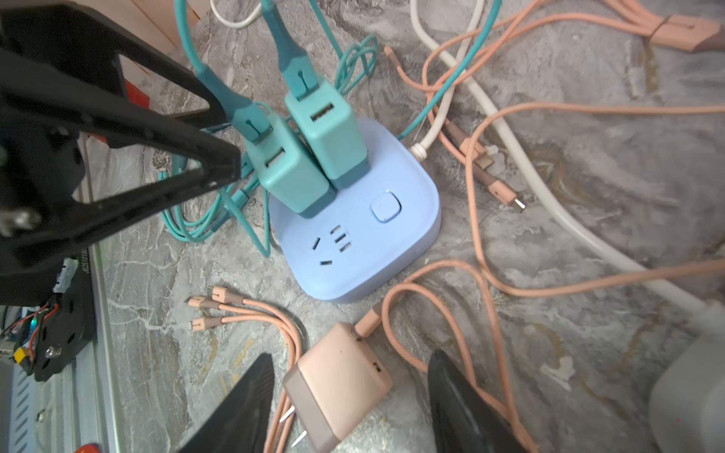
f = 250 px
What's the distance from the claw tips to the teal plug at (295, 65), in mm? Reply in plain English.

Straight-line range from the fingertips to the teal plug at (295, 65): 121 millimeters.

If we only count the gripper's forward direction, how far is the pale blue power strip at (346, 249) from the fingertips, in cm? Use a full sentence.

The gripper's remaining advance to be level with the pale blue power strip at (346, 249) is 6.1 centimeters.

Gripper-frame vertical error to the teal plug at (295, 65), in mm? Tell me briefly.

The gripper should go 95 millimeters up.

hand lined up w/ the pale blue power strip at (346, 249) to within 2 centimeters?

Yes

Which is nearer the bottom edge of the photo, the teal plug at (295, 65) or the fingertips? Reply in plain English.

The fingertips are nearer the bottom of the photo than the teal plug at (295, 65).

